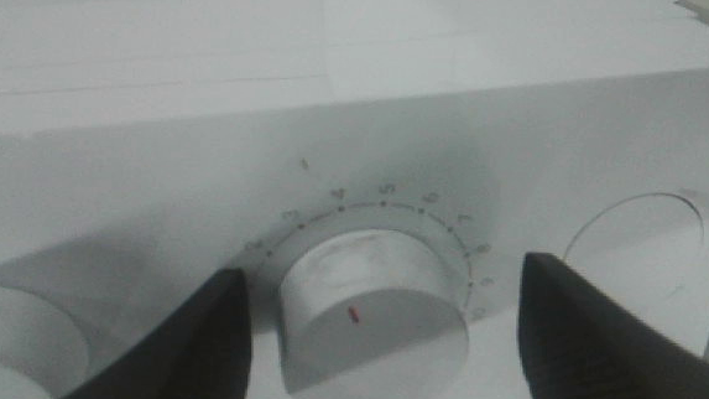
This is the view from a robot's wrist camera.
Prompt: Quick one: lateral offset from the jaws to the round button at (648, 243)?
Response: right by 0.063 m

Prompt: How far away does the round button at (648, 243) sit from the point where this was shot?
Response: around 0.140 m

Prompt: What up/down adjustment of the end effector, in its own frame, centers it on the round button at (648, 243)?
Response: up by 0.002 m

